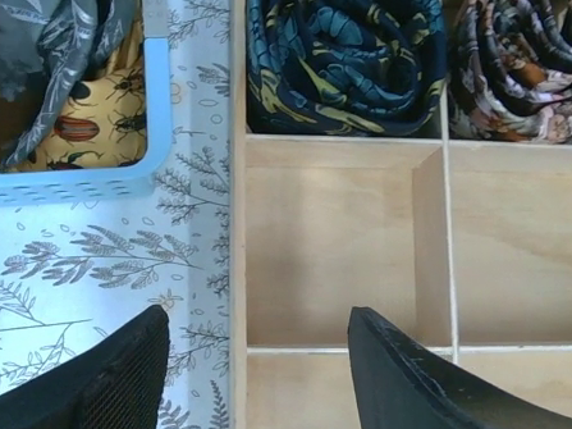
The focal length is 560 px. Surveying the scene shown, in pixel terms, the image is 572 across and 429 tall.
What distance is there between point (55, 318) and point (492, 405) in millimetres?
277

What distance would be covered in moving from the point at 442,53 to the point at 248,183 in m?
0.127

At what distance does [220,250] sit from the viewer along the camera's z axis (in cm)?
32.6

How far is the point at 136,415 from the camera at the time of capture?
0.106 meters

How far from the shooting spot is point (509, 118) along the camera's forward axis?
290mm

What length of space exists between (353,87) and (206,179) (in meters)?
0.101

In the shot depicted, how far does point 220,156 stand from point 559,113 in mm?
187

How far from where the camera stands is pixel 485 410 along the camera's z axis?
7.9cm

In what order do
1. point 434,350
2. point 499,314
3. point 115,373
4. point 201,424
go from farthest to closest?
point 499,314
point 201,424
point 434,350
point 115,373

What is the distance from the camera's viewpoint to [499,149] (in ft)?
1.033

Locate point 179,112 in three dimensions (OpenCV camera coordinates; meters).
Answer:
(-0.065, -0.062, 0.339)

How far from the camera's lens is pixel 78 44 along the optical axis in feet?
0.868

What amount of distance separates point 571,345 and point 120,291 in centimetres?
25.0

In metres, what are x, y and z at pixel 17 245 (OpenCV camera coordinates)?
(-0.154, 0.018, 0.309)

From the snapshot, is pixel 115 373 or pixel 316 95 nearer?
pixel 115 373

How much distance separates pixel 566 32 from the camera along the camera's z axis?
30.9 centimetres

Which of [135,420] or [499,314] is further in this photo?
[499,314]

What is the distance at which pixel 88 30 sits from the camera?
0.853 ft

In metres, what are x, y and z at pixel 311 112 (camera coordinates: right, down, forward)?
(0.012, -0.049, 0.275)

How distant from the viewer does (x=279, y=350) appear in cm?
27.2

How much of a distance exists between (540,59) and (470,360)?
17.4 cm

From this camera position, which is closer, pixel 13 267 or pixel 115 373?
pixel 115 373

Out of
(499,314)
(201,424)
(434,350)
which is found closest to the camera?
(434,350)
